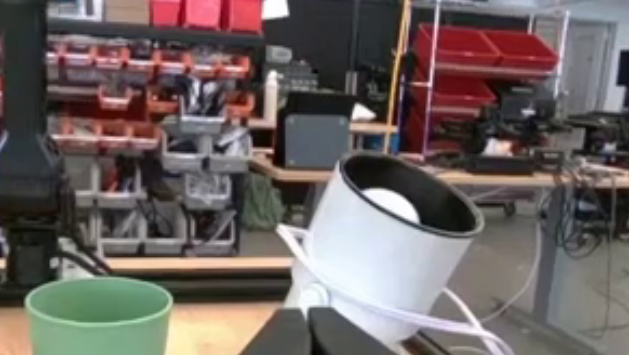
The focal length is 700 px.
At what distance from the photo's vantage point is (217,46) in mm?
2286

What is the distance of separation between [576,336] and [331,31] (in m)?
2.534

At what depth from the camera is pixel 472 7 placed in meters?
5.031

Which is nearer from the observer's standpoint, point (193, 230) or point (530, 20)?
point (193, 230)

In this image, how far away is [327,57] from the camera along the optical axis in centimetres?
464.9

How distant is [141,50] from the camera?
87.91 inches

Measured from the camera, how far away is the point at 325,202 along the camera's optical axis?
49.6cm

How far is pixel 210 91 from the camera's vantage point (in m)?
2.282

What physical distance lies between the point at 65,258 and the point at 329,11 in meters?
4.090

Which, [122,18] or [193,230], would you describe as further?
[193,230]

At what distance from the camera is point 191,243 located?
233.1 centimetres

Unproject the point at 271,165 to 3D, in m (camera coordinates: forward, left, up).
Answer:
(2.340, 0.150, 0.038)

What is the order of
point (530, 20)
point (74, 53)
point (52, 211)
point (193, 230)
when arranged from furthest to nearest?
point (530, 20), point (193, 230), point (74, 53), point (52, 211)

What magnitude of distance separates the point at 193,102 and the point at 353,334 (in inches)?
87.67

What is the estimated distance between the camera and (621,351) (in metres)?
2.930

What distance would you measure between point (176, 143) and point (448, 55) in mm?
2135

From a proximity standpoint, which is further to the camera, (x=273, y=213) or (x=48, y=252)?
(x=273, y=213)

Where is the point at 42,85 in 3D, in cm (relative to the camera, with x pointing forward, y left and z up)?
(68.1, 27.2, 9.2)

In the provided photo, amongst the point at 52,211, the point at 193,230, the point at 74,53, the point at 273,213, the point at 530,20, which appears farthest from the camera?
the point at 530,20

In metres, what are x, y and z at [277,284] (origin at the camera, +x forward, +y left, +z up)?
(0.813, 0.045, -0.124)

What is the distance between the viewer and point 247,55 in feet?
7.683

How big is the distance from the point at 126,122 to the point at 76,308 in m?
1.942

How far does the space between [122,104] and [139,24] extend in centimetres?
26.0
